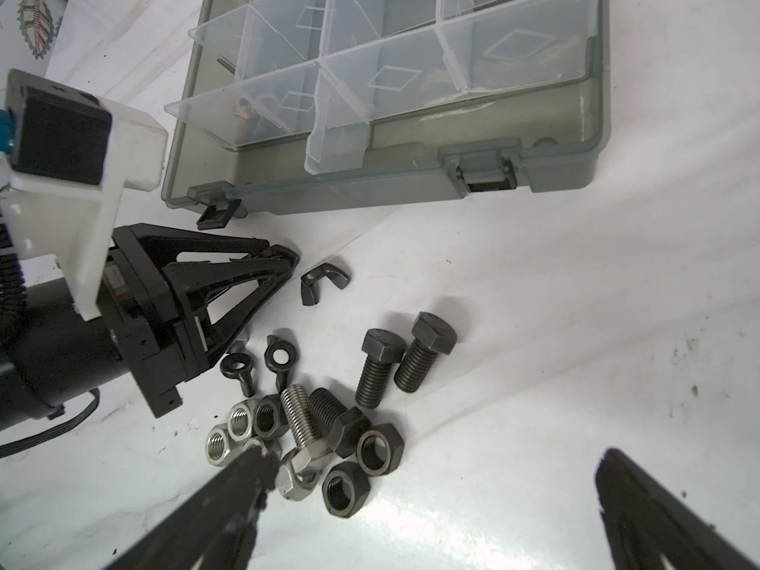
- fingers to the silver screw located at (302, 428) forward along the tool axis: 3.3 inches
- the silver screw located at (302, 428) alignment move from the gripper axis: left by 3.0 inches, then down by 3.3 inches
